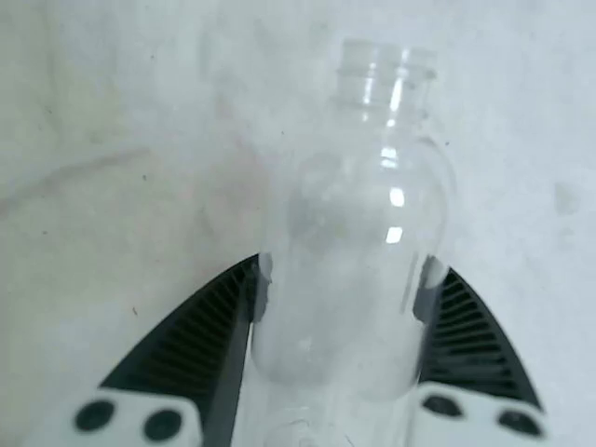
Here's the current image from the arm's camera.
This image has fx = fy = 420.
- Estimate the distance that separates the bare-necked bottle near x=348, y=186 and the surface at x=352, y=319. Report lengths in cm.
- ~4.3 centimeters
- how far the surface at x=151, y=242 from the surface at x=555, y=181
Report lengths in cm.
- ~13.8 centimeters
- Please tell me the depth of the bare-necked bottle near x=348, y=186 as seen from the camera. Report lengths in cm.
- ~12.8 centimeters
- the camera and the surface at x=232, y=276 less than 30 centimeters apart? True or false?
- true
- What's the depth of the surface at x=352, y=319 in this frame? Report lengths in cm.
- ~13.7 centimeters
